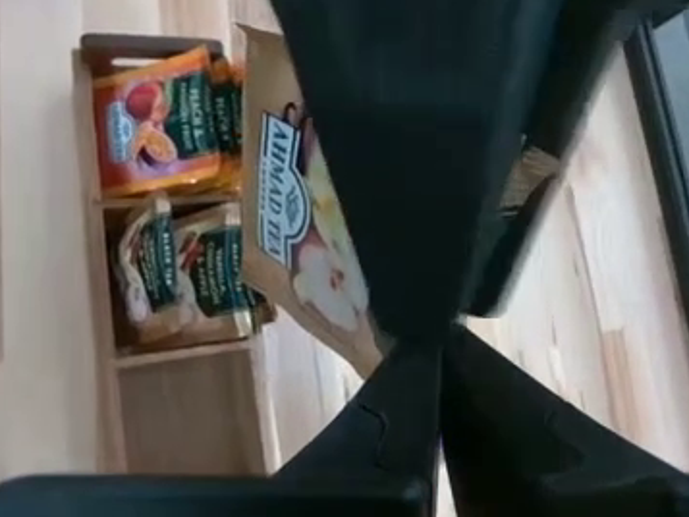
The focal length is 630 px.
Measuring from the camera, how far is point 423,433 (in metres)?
0.067

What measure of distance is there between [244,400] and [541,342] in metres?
0.223

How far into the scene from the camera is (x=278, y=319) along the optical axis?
38.0cm

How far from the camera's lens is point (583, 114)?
0.351ft

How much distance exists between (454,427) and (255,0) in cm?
39.1

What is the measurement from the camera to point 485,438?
73mm

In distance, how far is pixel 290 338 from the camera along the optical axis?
38.0cm

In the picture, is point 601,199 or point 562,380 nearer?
point 562,380

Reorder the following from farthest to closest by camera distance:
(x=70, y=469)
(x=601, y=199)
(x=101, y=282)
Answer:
(x=601, y=199)
(x=70, y=469)
(x=101, y=282)

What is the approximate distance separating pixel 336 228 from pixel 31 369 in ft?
0.865

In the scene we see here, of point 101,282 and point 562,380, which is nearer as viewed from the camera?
point 101,282

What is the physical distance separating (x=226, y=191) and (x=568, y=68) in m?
0.241

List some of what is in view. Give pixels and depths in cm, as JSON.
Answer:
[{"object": "pale beige tea sachet", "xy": [307, 244], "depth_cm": 13.2}]

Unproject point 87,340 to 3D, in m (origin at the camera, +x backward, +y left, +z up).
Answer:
(-0.338, 0.135, -0.043)

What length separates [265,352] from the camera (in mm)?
373

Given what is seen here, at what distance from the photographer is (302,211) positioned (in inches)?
5.17

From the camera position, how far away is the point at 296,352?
37.9 centimetres

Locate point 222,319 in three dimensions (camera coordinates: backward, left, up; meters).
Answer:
(-0.304, 0.057, -0.029)
